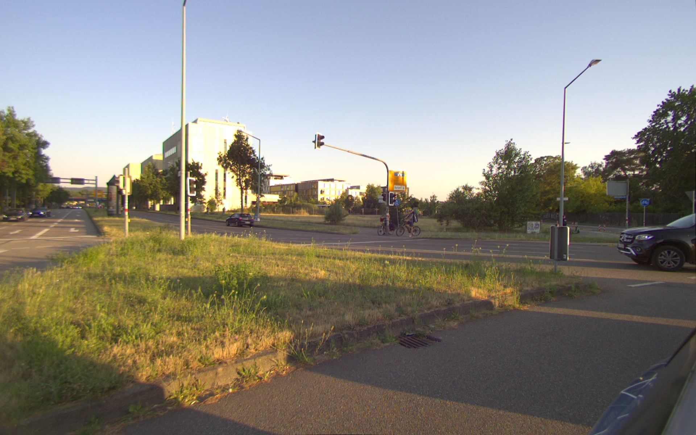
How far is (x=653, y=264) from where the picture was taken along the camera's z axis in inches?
441

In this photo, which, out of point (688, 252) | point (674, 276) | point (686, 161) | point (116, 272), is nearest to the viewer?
point (116, 272)

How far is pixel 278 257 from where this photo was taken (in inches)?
385

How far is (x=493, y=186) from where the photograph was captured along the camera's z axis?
3085 centimetres

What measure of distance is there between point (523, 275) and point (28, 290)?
853 cm

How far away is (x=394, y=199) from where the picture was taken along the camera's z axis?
32.3 m

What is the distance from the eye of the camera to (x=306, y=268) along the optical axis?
8058 millimetres

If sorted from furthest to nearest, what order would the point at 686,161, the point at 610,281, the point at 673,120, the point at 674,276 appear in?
the point at 686,161, the point at 673,120, the point at 674,276, the point at 610,281

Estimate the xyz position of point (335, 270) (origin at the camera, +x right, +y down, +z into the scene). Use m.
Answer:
(-0.16, 1.21, 7.90)

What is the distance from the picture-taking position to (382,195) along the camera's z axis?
1060 inches

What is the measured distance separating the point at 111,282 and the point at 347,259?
17.1 ft

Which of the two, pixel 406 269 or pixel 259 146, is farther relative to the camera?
pixel 259 146

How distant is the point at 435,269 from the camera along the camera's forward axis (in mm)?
7881

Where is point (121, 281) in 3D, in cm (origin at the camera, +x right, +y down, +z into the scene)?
(-367, 108, 595)

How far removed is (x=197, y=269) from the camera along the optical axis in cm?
758

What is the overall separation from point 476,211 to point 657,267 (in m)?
21.2

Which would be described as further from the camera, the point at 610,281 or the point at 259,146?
the point at 259,146

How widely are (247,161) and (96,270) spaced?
38.7 m

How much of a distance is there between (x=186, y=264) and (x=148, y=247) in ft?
12.8

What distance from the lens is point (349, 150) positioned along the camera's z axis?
77.8ft

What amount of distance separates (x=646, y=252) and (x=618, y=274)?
2.46 m

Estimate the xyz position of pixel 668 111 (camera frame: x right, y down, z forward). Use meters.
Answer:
(47.83, -14.40, 52.94)

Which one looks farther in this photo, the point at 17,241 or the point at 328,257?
the point at 17,241
